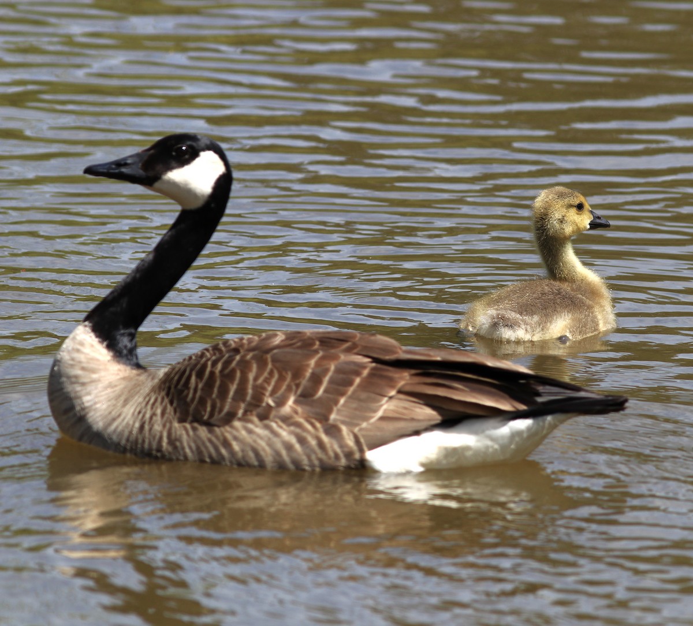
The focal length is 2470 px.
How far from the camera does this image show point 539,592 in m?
10.8

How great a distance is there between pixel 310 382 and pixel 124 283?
2.24 metres

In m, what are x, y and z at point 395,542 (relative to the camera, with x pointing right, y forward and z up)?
(0.23, 11.84, -1.10)

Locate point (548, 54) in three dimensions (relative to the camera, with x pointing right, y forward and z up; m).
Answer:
(2.92, 35.72, 3.73)

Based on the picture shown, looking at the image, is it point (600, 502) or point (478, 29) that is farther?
point (478, 29)

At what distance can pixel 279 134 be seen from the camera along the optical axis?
29.3 m

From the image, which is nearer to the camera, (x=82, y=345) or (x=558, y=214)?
(x=82, y=345)

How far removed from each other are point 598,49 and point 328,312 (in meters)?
17.8

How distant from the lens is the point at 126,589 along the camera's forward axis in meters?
10.9

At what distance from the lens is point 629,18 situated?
39437 millimetres

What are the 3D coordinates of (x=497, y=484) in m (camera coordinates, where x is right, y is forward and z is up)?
(0.83, 13.51, -0.94)

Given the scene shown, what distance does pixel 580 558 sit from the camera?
1141 cm

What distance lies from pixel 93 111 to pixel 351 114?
3.20 m

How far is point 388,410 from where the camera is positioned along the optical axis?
13234mm

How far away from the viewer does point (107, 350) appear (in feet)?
48.8

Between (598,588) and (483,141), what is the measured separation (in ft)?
60.6

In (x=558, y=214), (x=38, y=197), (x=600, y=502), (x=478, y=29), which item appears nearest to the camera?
(x=600, y=502)

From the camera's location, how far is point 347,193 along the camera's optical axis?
25.9 metres

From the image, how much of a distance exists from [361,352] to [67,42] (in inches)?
864

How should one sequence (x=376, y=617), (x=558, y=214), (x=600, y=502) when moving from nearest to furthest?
(x=376, y=617) < (x=600, y=502) < (x=558, y=214)

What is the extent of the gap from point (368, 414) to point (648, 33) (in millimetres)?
25450

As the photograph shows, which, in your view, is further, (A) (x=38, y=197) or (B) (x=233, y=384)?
(A) (x=38, y=197)

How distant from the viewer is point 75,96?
31109mm
